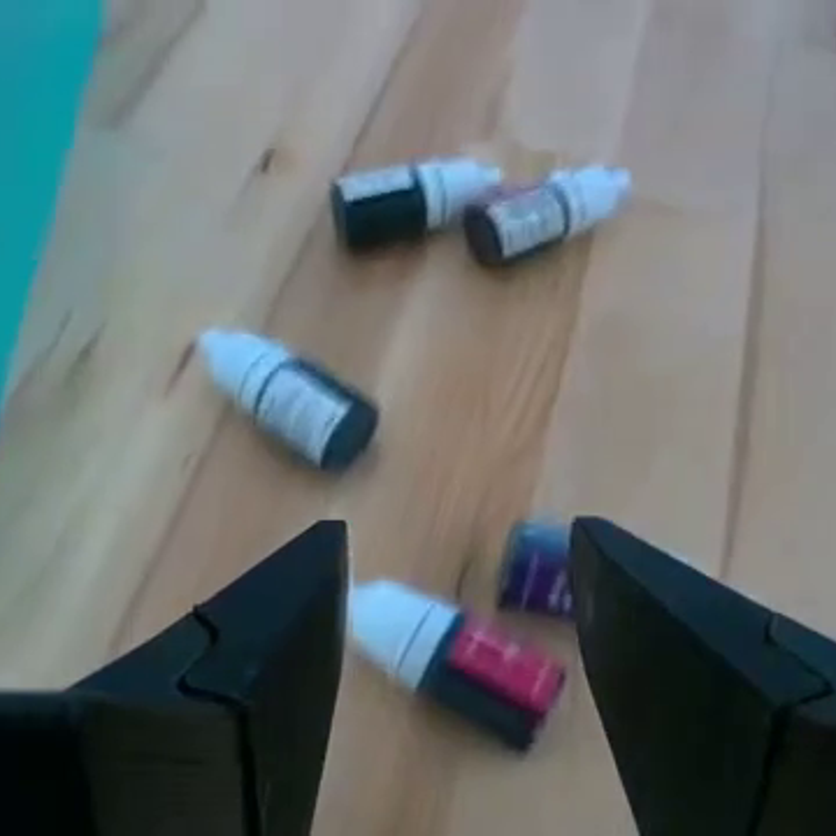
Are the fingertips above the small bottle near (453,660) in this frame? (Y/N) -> Y.
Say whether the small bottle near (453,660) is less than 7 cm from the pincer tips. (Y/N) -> Y.
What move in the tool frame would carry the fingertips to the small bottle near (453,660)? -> 0.1 cm to the right, 3.3 cm down and 2.0 cm forward.
